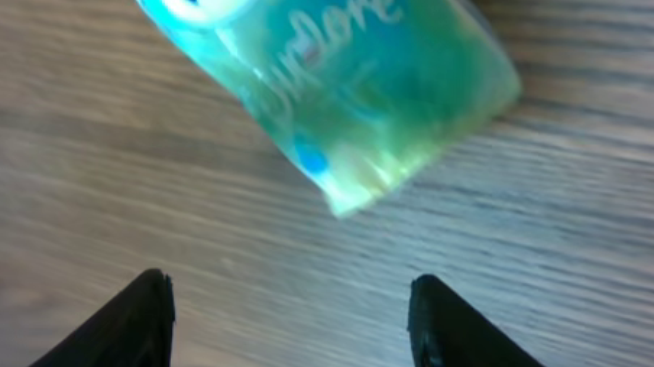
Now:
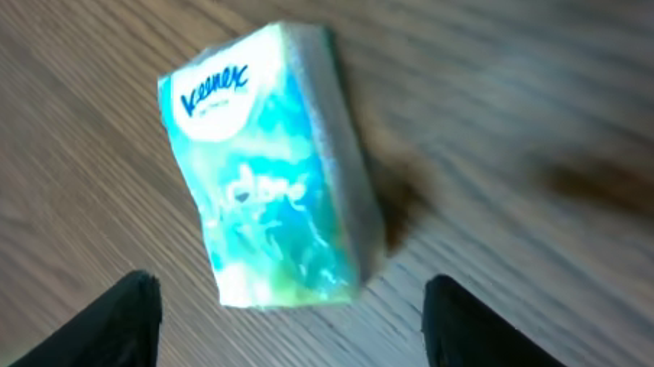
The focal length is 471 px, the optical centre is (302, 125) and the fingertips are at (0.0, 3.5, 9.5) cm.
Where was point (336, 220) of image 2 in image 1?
[446, 3]
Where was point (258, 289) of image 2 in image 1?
[377, 171]
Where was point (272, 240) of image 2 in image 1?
[374, 90]
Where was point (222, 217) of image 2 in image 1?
[293, 102]
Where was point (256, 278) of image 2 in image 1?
[369, 156]
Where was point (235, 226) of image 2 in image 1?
[315, 103]
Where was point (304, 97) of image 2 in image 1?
out of view
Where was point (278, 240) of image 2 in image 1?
[381, 85]
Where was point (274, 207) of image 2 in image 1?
[357, 42]
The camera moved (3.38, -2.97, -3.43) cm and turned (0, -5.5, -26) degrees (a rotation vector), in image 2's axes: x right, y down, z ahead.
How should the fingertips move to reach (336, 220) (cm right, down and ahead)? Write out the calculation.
Match in image 1: (446, 3)
Lens distortion: small
Without the rotation = (446, 3) rotated by (0, 5.5, 26) degrees = (537, 87)
Disparity in x = 537 − 336 = 201 px
Pixels from centre = 537 − 302 = 235 px
Depth = (focal length × move right − pixels from centre × move ahead) / disparity = (471 × 3.38 − 235 × (-3.43)) / 201 = (1591.98 − (-806.05)) / 201 = 2398.03 / 201 = 11.9 cm
Right of the camera = (x − centre x) × depth / focal length = (336 − 302) × 11.9 / 471 = 0.9 cm
Down from the camera = (y − centre y) × depth / focal length = (220 − 125) × 11.9 / 471 = 2.4 cm
Offset = (right, down, depth) − fingertips = (0.9, 2.4, 11.9) − (0.0, 3.5, 9.5) = (0.9, -1.1, 2.4) cm
Is that point where the fingertips would close? no
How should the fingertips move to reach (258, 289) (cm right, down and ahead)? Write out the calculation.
Match in image 1: (377, 171)
Lens distortion: small
Without the rotation = (377, 171) rotated by (0, 5.5, 26) degrees = (394, 211)
Disparity in x = 394 − 258 = 136 px
Pixels from centre = 394 − 302 = 92 px
Depth = (focal length × move right − pixels from centre × move ahead) / disparity = (471 × 3.38 − 92 × (-3.43)) / 136 = (1591.98 − (-315.56)) / 136 = 1907.54 / 136 = 14.0 cm
Right of the camera = (x − centre x) × depth / focal length = (258 − 302) × 14.0 / 471 = -1.3 cm
Down from the camera = (y − centre y) × depth / focal length = (289 − 125) × 14.0 / 471 = 4.9 cm
Offset = (right, down, depth) − fingertips = (-1.3, 4.9, 14.0) − (0.0, 3.5, 9.5) = (-1.3, 1.4, 4.5) cm
Is that point where the fingertips would close? no
